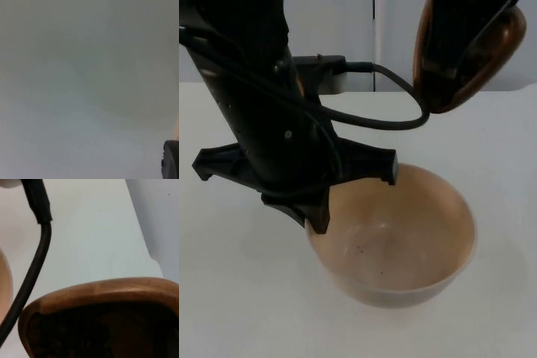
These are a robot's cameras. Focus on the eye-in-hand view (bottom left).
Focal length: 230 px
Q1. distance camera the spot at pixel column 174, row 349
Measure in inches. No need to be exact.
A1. I'd estimate 3 inches.

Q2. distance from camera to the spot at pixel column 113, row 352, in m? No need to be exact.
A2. Roughly 0.13 meters from the viewpoint.

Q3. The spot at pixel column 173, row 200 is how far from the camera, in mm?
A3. Its depth is about 507 millimeters.

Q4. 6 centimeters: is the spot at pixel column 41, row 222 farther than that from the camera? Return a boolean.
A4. true

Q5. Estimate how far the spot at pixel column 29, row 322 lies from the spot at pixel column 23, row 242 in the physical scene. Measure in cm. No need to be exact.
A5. About 27 centimeters apart.

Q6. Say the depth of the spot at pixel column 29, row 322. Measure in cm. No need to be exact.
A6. Somewhere near 12 centimeters.

